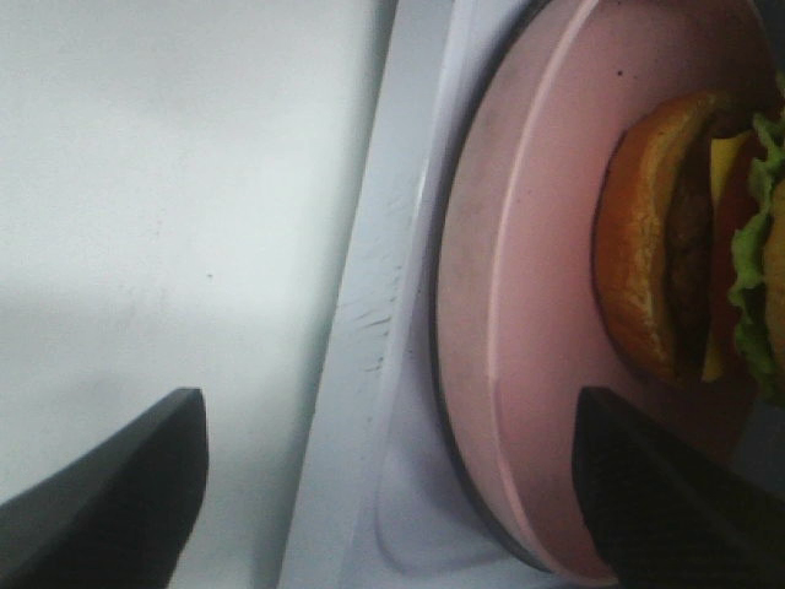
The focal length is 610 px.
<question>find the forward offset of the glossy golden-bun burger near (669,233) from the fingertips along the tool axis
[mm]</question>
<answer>around 104 mm</answer>
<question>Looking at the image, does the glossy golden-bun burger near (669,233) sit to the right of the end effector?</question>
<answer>yes</answer>
